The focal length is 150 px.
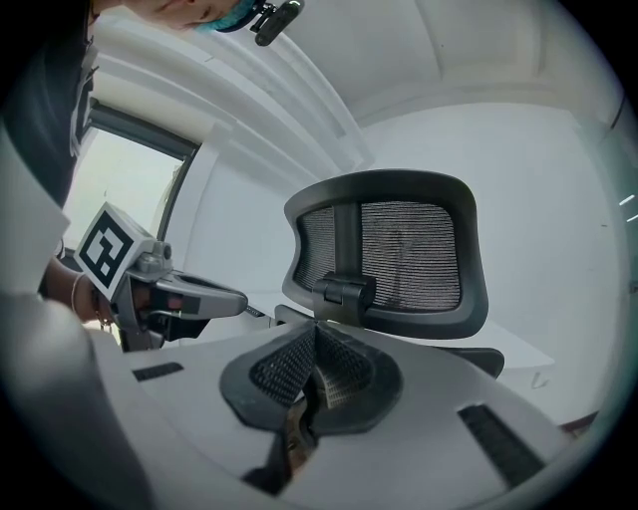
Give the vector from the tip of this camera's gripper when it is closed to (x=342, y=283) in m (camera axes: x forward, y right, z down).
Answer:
(0.052, 0.032, -0.018)

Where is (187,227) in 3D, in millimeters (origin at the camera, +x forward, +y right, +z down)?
(553, -595, -106)

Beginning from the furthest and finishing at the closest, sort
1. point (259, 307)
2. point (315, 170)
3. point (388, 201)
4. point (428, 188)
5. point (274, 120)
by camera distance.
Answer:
point (315, 170) → point (274, 120) → point (259, 307) → point (388, 201) → point (428, 188)

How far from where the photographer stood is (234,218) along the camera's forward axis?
0.78 m

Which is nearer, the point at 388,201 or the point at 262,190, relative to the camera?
the point at 388,201

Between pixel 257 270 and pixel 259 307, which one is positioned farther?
pixel 257 270

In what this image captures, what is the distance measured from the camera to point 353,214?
0.532 ft

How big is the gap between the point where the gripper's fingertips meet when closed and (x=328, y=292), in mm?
56

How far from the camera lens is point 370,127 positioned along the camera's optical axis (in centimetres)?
118.5

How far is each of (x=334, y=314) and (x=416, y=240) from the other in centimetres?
12.2

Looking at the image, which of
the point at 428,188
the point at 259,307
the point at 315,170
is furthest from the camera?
the point at 315,170

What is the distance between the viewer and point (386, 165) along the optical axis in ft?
3.38

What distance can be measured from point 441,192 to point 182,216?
0.84 meters

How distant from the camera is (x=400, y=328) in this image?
0.15 meters

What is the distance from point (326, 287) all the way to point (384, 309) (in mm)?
73

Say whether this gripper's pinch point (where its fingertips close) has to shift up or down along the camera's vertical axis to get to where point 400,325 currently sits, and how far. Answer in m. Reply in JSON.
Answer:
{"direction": "down", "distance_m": 0.031}

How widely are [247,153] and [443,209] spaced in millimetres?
1071

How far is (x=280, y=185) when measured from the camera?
1039 millimetres

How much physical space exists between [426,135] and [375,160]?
46.0cm

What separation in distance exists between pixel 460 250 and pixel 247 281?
93.0cm

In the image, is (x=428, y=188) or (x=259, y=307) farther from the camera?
(x=259, y=307)

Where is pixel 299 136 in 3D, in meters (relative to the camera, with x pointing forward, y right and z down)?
(0.965, -0.147, -0.854)

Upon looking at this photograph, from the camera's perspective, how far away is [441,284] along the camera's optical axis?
0.14m

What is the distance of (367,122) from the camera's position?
50.93 inches

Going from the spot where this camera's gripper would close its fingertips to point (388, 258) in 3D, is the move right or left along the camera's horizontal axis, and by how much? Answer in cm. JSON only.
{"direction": "right", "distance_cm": 8.6}

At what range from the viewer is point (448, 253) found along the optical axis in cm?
13.7

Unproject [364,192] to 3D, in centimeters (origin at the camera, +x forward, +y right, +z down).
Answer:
(14.4, 4.6, -5.9)
